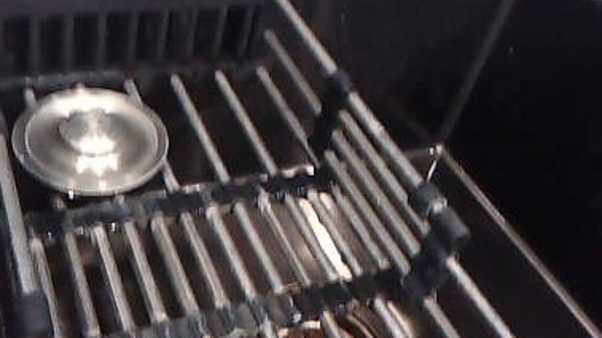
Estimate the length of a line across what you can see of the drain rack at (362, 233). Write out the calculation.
Real span ≈ 19.7 cm
Edge pixels: (11, 269), (437, 191)
Span in pixels = √((437 − 11)² + (269 − 191)²) = 433 px
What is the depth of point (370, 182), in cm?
39.3
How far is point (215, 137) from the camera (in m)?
0.465
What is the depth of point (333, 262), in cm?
39.8
